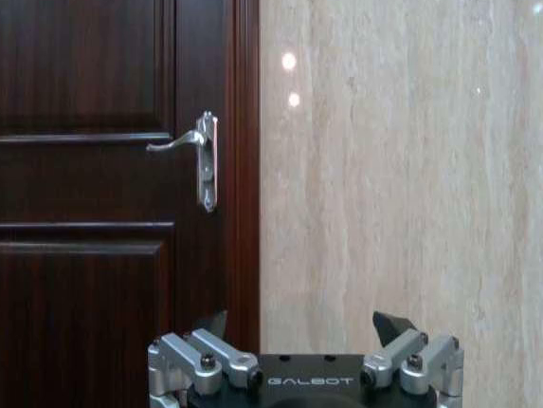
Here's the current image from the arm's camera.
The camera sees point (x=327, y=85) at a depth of 20 inches.
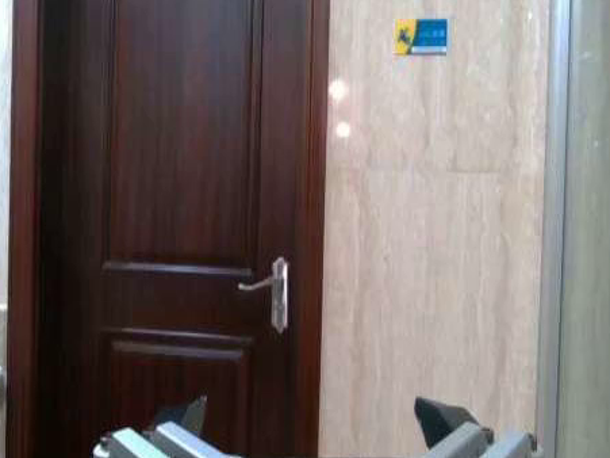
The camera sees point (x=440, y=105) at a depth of 42 inches.
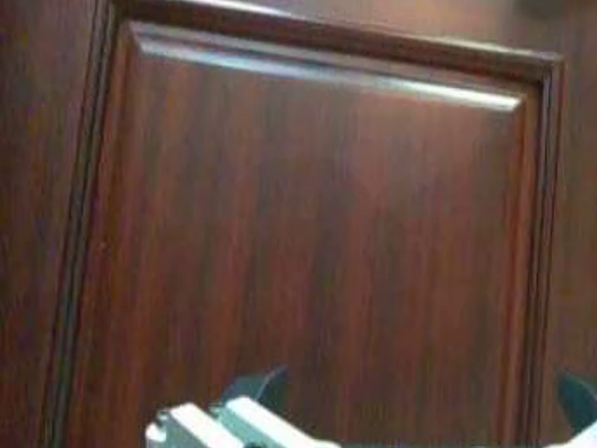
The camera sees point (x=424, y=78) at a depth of 21 inches.
